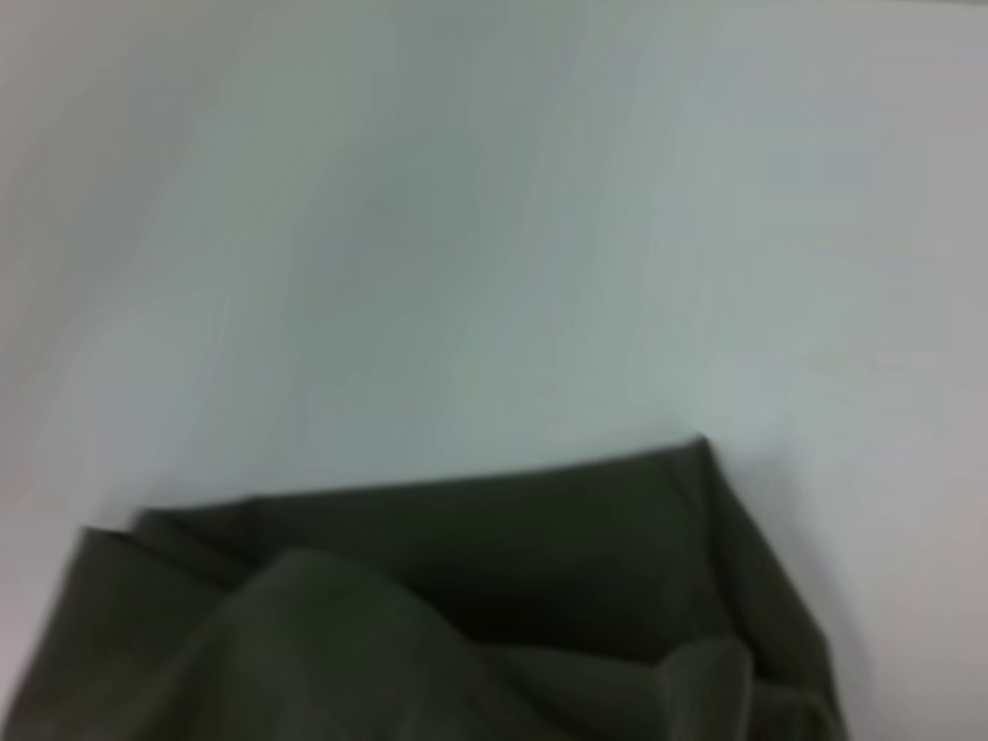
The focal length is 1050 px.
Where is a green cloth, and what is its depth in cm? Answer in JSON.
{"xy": [602, 600], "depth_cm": 30.7}
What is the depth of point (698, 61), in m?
0.40
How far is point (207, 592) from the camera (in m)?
0.35
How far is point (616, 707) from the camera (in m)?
0.28
